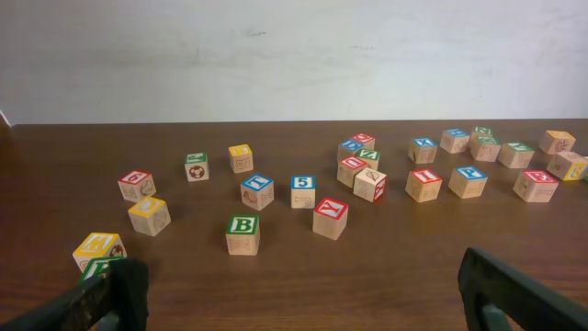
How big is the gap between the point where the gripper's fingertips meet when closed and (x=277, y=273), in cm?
21.3

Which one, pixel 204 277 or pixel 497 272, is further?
pixel 204 277

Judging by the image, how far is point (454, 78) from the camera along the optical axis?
58.1cm

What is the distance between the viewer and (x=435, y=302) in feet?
0.878

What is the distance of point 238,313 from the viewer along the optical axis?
0.258m

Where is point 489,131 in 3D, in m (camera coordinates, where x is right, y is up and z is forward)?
(0.332, 0.060, 0.504)

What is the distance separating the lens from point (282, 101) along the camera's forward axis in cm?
59.9

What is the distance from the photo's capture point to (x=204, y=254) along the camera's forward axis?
0.316 metres

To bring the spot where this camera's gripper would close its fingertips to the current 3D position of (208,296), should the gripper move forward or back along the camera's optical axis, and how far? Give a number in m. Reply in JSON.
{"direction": "forward", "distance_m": 0.178}

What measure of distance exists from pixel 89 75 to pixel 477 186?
68.5 centimetres

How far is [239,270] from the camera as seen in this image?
11.71 inches

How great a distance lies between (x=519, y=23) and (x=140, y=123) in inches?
29.54

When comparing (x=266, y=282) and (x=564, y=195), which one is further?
(x=564, y=195)

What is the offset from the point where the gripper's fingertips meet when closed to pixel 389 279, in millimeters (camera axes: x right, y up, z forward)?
(93, -76, 193)

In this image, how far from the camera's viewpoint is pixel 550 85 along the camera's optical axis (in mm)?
591

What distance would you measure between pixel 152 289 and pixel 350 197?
252 mm

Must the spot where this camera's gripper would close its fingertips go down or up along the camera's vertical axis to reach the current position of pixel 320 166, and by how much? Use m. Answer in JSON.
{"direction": "up", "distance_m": 0.033}

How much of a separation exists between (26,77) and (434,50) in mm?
774

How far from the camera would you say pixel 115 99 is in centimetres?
59.1

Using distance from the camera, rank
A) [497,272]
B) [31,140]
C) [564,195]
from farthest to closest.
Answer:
[31,140]
[564,195]
[497,272]

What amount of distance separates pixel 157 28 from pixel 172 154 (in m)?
0.228

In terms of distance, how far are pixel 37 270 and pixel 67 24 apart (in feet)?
1.444

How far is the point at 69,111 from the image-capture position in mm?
601

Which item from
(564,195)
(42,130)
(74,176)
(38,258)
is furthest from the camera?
(42,130)

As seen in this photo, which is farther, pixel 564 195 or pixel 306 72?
pixel 306 72

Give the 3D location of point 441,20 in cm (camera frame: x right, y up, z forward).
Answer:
(26.2, 25.9, 52.7)

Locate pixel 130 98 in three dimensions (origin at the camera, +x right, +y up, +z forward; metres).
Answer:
(-0.327, 0.134, 0.590)
